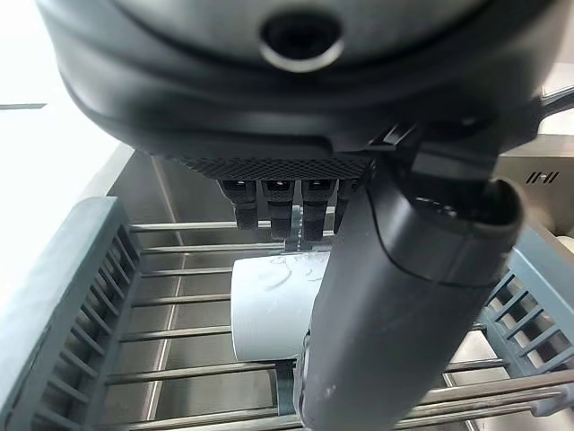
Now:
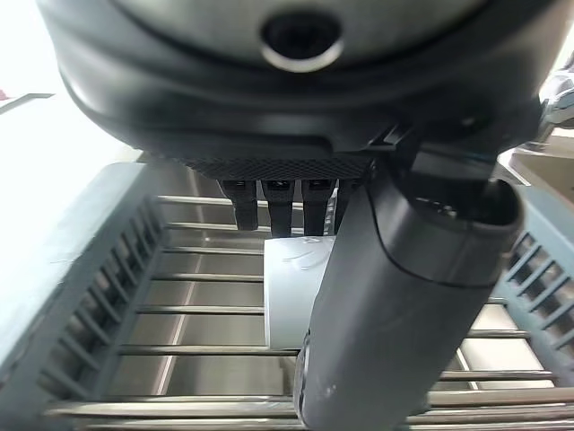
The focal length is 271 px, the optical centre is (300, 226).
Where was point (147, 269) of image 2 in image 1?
[127, 297]
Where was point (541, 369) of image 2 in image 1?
[496, 357]
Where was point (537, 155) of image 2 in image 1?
hidden
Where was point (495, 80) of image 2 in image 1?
on the gripper
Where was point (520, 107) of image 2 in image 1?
on the gripper
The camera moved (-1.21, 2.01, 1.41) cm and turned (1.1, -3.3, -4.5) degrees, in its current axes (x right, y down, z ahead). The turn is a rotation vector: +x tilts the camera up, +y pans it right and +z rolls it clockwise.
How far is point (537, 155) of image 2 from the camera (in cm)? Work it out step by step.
In image 1: hidden, so can't triangulate
Depth by eye ≈ 33.7 cm
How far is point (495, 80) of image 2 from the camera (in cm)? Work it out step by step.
In image 1: it moves with the camera, so can't triangulate
Depth by eye ≈ 4.6 cm
